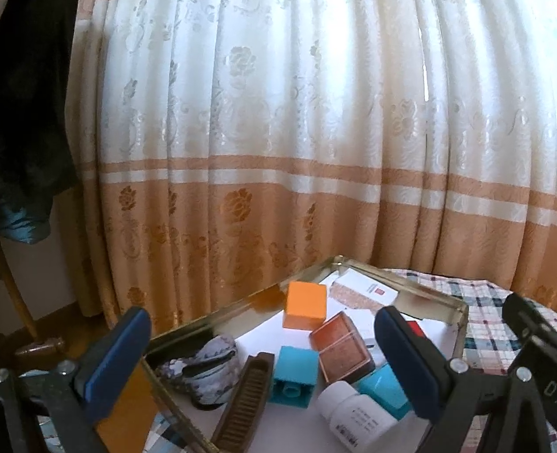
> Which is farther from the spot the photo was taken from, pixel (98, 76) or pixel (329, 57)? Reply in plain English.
Looks like pixel (98, 76).
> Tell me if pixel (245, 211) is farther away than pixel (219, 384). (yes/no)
Yes
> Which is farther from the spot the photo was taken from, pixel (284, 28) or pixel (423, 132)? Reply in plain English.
Pixel (284, 28) is the more distant one.
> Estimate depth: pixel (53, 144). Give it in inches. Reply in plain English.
I'd say 19.2 inches.
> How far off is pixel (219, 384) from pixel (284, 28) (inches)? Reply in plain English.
Close to 27.5 inches.
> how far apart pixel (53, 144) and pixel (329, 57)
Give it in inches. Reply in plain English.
The distance is about 27.4 inches.
